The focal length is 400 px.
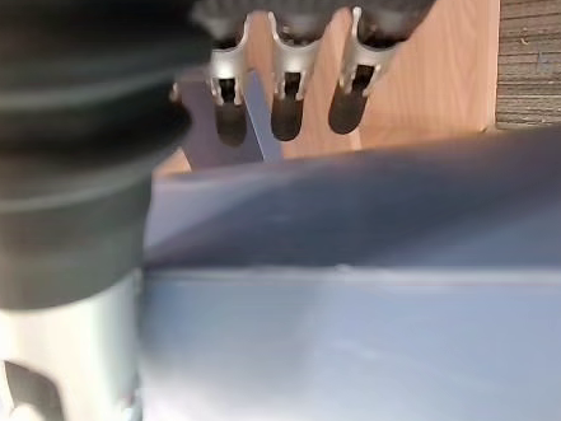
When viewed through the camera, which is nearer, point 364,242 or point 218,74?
point 364,242

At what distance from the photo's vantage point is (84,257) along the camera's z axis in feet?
0.213

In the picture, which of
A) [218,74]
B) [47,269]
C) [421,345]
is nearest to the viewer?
[47,269]

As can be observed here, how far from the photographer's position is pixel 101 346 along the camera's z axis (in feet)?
0.242

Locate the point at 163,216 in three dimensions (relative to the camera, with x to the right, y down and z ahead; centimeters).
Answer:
(-4.0, 0.2, 13.2)

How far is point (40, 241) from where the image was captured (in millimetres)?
60

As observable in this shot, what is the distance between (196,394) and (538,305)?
0.268 feet

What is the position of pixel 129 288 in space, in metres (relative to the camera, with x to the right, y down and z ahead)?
(-0.030, 0.016, 0.076)

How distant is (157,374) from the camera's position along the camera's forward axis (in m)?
0.109

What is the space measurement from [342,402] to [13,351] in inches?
2.84

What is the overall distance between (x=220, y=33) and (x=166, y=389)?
0.355ft

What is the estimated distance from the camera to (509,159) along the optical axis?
12.2 centimetres

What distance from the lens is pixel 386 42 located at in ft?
0.440

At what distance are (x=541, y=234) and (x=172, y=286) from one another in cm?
7.7

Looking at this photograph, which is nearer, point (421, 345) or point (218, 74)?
point (421, 345)

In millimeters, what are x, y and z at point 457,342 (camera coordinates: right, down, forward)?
(33, 25, 81)

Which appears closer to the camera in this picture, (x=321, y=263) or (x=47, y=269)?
(x=47, y=269)

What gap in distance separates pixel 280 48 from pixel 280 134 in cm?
4.8

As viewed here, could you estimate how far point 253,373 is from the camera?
0.320 ft

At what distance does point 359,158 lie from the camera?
158 mm

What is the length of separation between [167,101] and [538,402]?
86mm

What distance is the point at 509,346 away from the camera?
7.8 cm

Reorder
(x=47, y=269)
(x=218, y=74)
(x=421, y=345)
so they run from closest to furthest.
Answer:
(x=47, y=269)
(x=421, y=345)
(x=218, y=74)
